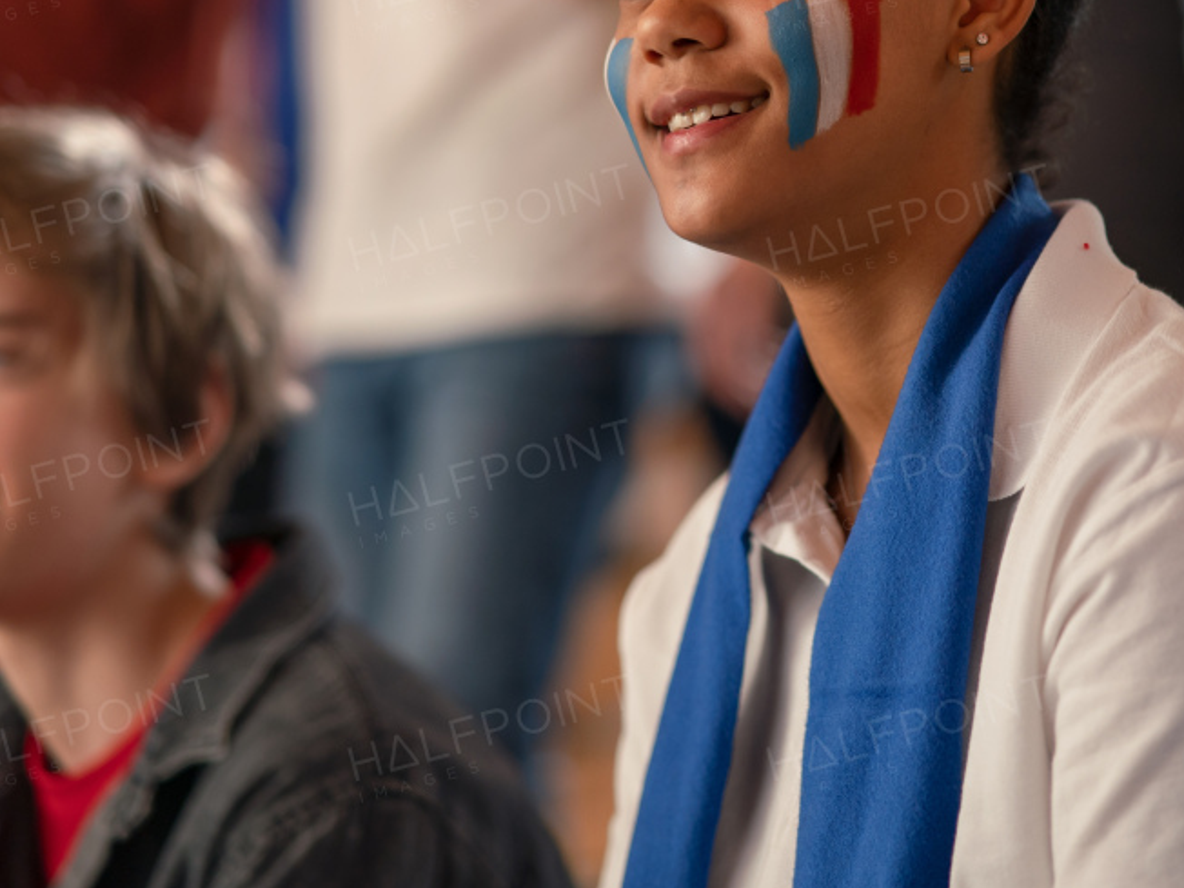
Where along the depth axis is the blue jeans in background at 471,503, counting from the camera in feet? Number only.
8.4
